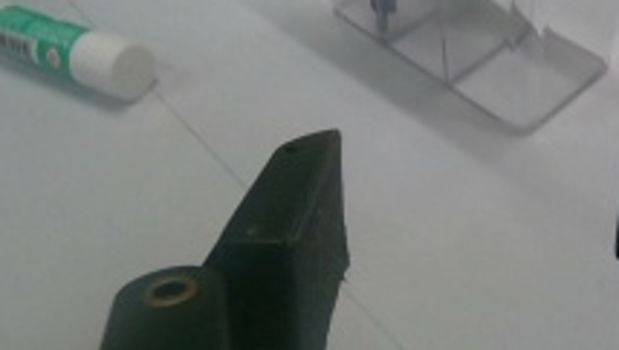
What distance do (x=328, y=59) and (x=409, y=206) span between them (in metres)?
0.094

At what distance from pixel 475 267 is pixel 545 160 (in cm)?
5.3

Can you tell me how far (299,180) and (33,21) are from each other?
262mm

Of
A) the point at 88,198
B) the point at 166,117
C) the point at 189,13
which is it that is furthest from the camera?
the point at 189,13

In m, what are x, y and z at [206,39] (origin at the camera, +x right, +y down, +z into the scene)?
(-0.048, -0.067, 0.317)

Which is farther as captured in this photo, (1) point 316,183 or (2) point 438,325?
(2) point 438,325

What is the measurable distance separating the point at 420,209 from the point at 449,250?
0.020m

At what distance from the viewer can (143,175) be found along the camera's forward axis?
26.7 cm

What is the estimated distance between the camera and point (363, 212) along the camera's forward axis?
0.230 metres

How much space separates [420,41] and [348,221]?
0.268 ft

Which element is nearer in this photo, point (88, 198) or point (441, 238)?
point (441, 238)

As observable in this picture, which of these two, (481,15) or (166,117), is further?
(166,117)

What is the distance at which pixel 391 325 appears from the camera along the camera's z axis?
0.200 meters

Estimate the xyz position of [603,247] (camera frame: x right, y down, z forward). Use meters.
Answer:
(0.098, 0.025, 0.197)

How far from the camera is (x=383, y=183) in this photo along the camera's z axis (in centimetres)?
23.6

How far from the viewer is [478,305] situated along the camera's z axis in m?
0.196

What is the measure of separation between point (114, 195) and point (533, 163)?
16.3 cm

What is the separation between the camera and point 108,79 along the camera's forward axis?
28.4cm

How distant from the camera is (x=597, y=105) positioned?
23.6 centimetres

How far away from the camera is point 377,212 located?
8.98 inches

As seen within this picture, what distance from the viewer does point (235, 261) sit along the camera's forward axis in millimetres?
74

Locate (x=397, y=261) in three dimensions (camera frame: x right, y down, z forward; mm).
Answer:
(31, 29, 214)

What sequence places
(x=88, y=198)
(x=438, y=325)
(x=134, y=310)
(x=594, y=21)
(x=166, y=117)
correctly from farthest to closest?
(x=166, y=117) > (x=88, y=198) > (x=594, y=21) > (x=438, y=325) > (x=134, y=310)
